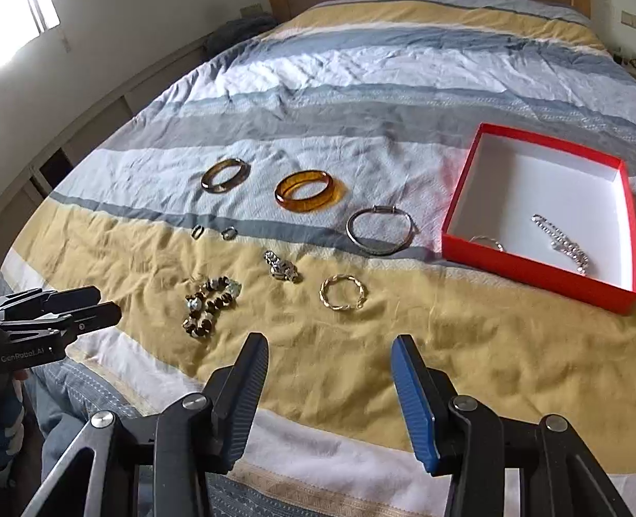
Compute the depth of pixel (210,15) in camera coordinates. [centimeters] 159.2 centimeters
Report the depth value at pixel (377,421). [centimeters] 21.5 centimeters
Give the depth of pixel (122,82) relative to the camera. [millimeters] 1276 millimeters
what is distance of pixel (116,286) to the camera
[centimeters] 37.8 centimeters
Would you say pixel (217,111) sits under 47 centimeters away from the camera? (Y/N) N
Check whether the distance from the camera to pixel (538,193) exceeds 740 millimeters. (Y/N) N
